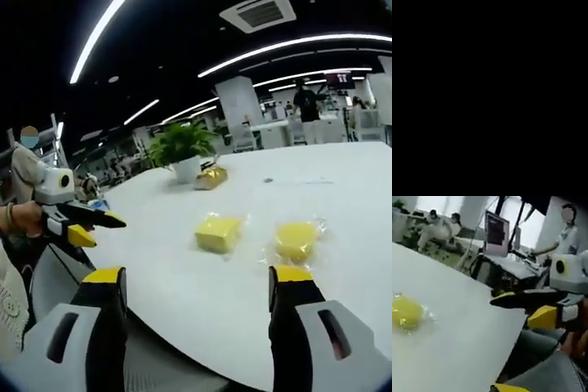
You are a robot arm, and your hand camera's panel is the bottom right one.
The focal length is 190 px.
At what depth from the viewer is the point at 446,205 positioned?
488.3 centimetres

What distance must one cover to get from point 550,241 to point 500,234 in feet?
12.344

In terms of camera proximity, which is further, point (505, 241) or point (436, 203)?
point (436, 203)

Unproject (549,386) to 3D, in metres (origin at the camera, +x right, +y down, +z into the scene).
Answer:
(0.105, 0.135, 0.253)

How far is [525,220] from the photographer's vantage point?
193.6 cm

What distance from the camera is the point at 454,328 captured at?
0.465m

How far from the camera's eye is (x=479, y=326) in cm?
52.9

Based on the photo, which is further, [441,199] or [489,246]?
[441,199]

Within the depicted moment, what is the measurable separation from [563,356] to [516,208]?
4933mm

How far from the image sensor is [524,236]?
4565 mm

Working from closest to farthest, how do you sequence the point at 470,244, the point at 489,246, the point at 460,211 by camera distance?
the point at 489,246 < the point at 470,244 < the point at 460,211

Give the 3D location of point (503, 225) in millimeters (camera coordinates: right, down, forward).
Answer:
(113, -429, 1129)

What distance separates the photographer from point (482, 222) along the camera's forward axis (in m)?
4.801

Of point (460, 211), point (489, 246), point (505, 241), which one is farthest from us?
point (460, 211)

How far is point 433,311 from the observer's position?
0.491m

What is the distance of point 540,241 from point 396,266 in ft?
14.241

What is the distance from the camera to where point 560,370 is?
0.849 ft

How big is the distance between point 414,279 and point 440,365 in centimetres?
40.4

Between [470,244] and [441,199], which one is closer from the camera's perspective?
[470,244]

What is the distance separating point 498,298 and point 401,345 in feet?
0.687

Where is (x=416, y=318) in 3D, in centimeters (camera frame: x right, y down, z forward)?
(-16.2, 5.4, 38.2)

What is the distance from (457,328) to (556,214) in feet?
15.437

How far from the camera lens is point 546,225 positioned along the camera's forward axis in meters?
4.369
